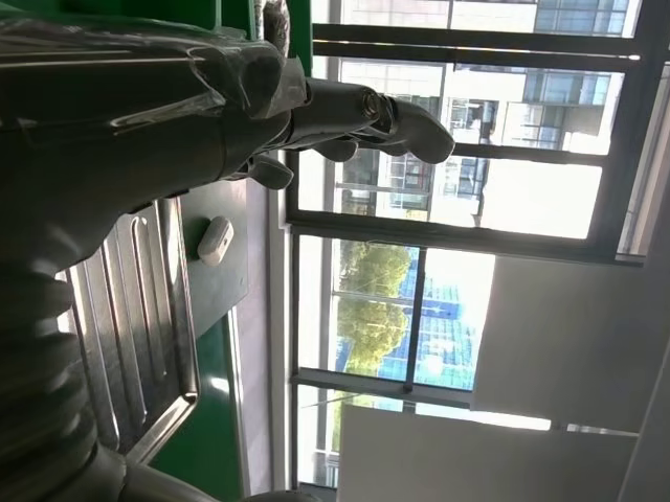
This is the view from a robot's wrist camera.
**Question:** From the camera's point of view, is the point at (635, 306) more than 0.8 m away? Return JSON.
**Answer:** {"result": true}

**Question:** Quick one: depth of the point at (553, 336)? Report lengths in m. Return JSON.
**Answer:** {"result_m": 2.04}

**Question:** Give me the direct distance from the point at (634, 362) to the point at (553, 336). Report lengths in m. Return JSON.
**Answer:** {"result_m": 0.39}

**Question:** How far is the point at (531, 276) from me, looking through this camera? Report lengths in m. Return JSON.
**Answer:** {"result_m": 2.00}

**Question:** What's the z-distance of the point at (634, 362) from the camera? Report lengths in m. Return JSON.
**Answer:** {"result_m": 1.98}

